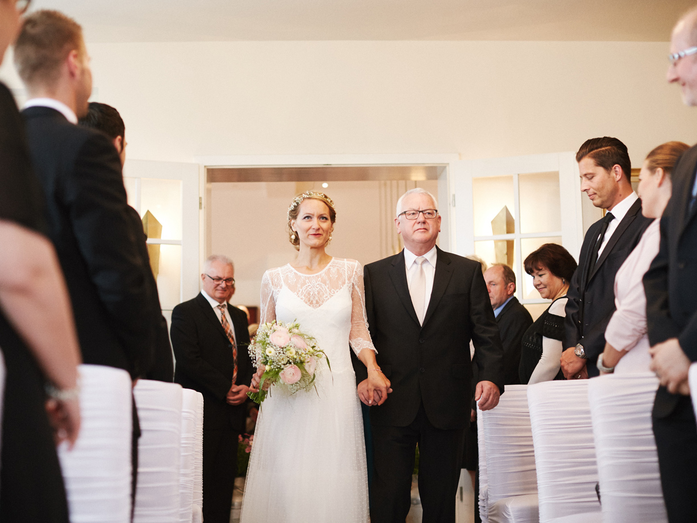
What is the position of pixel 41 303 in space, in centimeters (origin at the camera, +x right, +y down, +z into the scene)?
(-49, 7, 102)

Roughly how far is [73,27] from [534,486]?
266cm

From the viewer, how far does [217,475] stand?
4318 millimetres

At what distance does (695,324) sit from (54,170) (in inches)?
62.5

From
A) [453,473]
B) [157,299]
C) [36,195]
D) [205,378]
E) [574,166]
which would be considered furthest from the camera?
[574,166]

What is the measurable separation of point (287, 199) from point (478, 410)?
878cm

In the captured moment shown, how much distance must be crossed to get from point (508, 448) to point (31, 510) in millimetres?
2445

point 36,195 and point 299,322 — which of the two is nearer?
point 36,195

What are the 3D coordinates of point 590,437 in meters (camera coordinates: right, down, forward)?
(0.89, 0.64, 2.36)

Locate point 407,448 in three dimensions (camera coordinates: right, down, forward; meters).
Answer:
(0.29, 0.93, 3.19)

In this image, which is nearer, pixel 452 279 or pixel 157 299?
pixel 157 299

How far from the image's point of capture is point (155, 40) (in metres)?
5.56

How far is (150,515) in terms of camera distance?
1.74 m

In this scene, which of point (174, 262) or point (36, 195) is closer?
point (36, 195)

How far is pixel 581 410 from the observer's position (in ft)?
7.83

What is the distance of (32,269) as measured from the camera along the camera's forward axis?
1.00 metres

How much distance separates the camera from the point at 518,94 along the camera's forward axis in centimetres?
572

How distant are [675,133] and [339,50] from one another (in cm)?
306

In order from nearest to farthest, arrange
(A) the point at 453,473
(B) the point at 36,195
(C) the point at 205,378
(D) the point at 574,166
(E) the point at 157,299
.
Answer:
1. (B) the point at 36,195
2. (E) the point at 157,299
3. (A) the point at 453,473
4. (C) the point at 205,378
5. (D) the point at 574,166

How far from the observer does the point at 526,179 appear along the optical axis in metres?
5.41

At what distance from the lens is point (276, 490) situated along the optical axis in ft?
10.5

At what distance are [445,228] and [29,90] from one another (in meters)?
4.62

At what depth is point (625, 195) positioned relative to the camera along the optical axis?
130 inches
